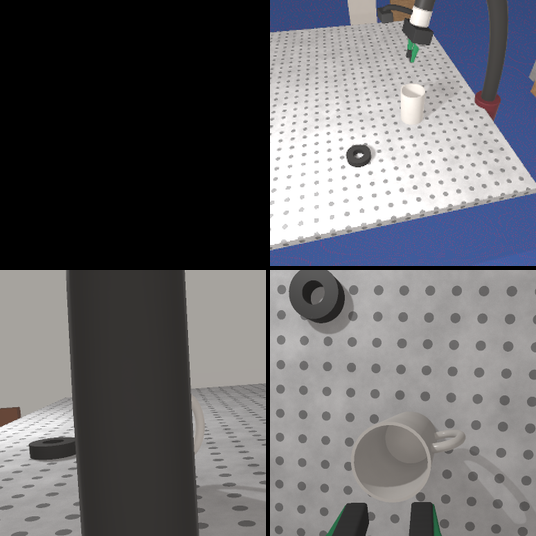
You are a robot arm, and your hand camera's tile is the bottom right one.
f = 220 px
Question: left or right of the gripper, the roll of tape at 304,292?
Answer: left

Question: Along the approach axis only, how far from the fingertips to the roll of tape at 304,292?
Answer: roughly 250mm

